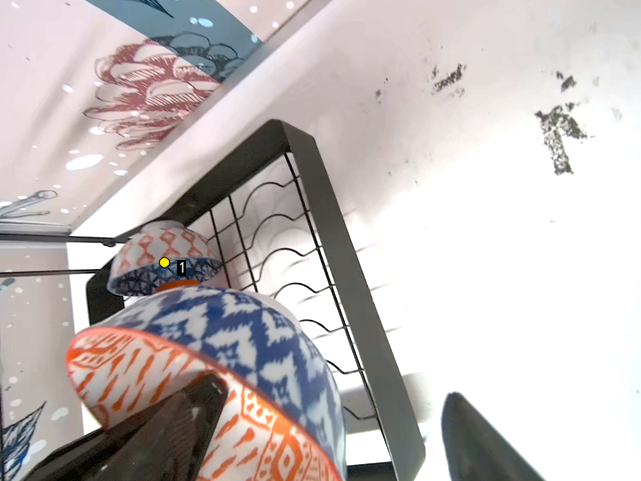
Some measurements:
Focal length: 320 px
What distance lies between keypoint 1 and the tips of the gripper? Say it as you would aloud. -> Two hundred seventy-one millimetres
